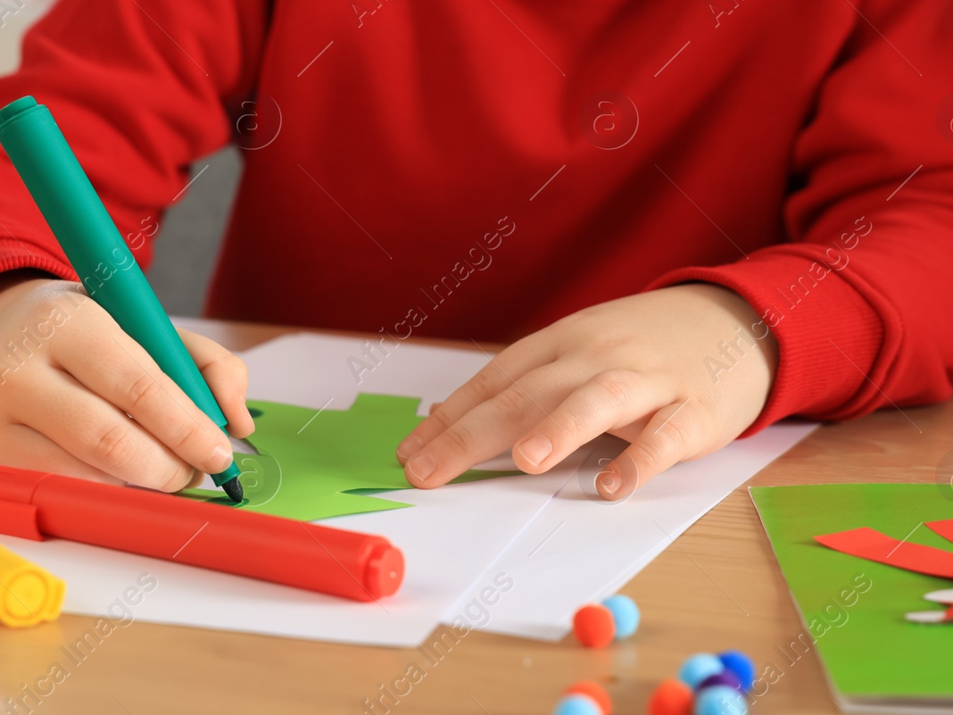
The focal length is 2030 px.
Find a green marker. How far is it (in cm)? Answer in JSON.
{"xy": [102, 251], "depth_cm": 63.2}
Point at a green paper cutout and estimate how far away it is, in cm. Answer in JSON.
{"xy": [327, 458], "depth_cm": 66.5}
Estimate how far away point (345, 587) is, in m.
0.551
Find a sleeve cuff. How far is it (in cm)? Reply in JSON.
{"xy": [807, 331], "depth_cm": 71.6}
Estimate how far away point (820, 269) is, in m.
0.745
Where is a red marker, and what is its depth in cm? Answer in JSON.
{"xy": [177, 529], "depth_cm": 57.1}
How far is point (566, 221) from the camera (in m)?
0.947
